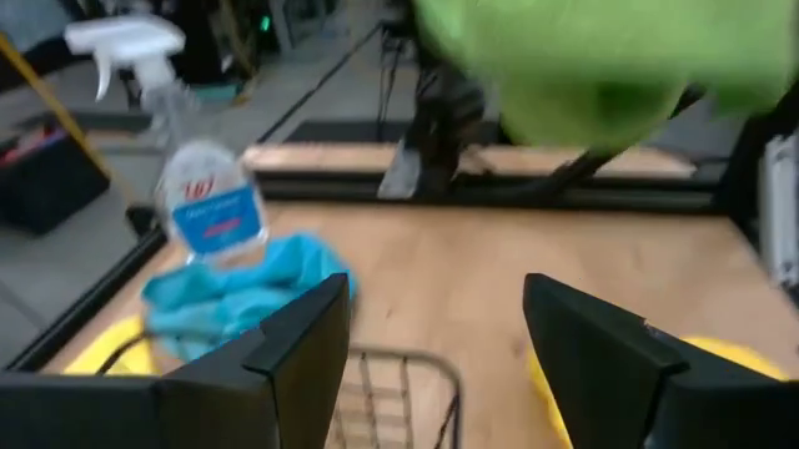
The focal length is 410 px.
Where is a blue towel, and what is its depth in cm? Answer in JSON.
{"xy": [209, 303], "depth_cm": 42.0}
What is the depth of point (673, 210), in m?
0.50
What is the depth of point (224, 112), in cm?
341.2
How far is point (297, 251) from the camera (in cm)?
44.7
